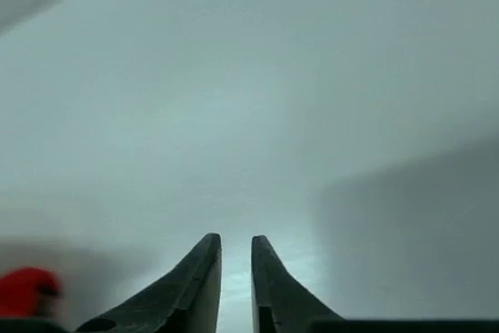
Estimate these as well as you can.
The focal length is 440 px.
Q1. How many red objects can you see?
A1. Just one.

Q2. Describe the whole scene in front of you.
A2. My two dark gripper fingers reach in from the bottom edge over a plain, pale grey-green surface. Part of a red object with a dark patch shows in the bottom left corner. Soft shadows fall across the surface at the right and the lower left.

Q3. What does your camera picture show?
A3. It shows a mostly bare, pale surface with soft shadows, my dark gripper fingers at the bottom and part of a red object in the lower left corner.

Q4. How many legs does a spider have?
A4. A spider has eight legs.

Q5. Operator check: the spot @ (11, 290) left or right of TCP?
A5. Left.

